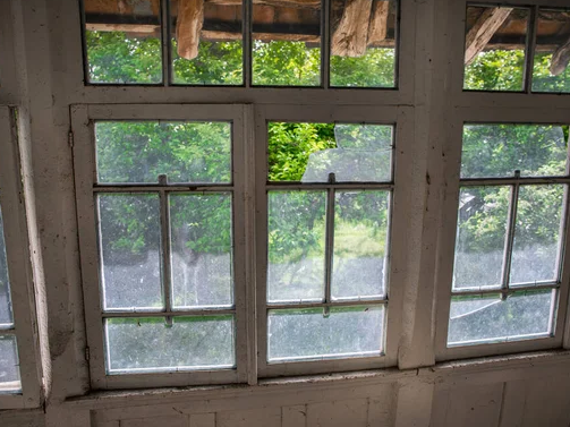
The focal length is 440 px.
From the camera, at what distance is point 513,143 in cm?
177

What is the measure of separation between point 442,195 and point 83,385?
156cm

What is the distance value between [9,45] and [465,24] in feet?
5.27

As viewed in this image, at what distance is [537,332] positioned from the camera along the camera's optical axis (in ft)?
6.41

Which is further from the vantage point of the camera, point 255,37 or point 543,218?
point 543,218

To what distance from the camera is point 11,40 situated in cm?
144

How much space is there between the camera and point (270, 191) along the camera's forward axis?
5.37 feet

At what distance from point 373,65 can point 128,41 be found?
878 mm

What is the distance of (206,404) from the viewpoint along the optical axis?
1723 mm

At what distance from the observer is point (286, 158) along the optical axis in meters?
1.62

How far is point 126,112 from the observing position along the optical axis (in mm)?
1516

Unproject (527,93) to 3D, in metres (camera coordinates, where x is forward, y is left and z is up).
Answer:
(1.73, -0.97, 0.48)

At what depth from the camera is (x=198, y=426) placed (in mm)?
1742

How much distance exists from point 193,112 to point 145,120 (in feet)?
0.55

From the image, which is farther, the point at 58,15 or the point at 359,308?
the point at 359,308

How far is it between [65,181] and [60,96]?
0.95ft

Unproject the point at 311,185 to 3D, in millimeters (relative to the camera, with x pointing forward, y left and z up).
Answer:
(1644, -99, 107)

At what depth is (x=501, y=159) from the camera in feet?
5.80

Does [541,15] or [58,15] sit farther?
[541,15]

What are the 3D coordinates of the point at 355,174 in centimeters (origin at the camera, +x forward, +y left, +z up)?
(167, -27, 15)

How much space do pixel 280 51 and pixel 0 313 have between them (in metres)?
1.38
